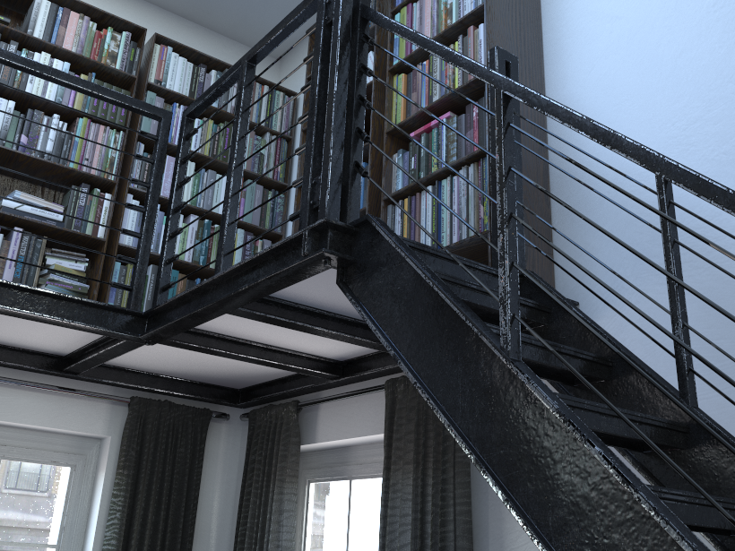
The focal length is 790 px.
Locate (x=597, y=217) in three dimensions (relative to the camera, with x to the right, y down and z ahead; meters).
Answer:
(0.72, -0.18, 2.50)

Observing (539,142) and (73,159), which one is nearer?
(539,142)

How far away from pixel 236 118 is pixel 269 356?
0.98m

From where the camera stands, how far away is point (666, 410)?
1842 millimetres

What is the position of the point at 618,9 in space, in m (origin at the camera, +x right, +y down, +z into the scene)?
(0.84, -0.89, 2.63)

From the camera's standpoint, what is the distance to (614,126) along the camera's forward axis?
8.29 feet

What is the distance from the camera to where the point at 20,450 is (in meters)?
3.46

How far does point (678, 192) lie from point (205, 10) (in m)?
2.97

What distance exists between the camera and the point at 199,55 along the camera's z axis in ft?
13.3

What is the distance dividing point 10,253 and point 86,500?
3.85ft

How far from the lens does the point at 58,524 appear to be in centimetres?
351

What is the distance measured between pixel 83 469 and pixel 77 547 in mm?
326

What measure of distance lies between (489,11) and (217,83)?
1010 millimetres

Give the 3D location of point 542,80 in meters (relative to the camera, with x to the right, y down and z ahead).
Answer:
(0.63, -0.70, 2.82)

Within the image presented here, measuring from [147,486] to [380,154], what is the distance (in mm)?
1797

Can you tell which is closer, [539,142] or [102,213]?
[539,142]

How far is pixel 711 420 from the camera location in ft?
5.76

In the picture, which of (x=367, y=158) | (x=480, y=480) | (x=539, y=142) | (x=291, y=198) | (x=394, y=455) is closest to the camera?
(x=539, y=142)

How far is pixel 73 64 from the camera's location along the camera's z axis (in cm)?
369

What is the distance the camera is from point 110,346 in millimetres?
2993

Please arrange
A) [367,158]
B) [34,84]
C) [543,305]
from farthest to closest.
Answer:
[34,84] → [367,158] → [543,305]

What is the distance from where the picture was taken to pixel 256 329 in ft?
9.50
